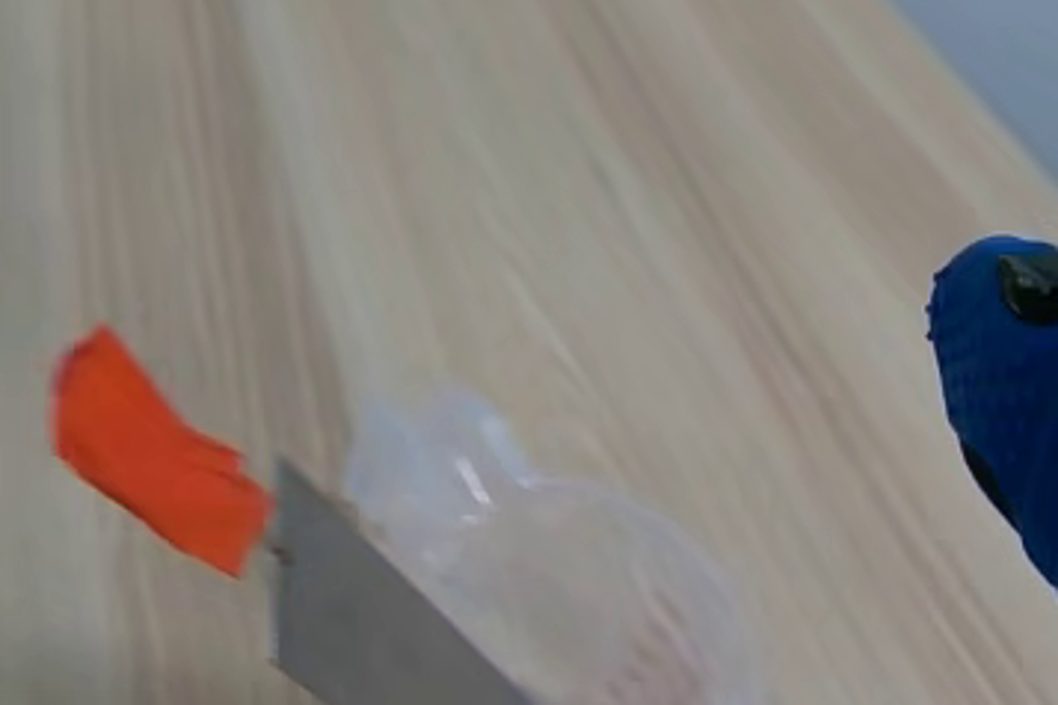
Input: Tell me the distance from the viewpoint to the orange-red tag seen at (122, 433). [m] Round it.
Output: About 0.17 m.
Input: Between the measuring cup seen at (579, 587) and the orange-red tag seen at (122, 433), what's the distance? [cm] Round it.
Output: About 15 cm.
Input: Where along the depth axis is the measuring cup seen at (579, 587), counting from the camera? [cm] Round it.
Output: About 29 cm.
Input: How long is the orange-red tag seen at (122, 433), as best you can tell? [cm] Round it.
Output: About 4 cm.
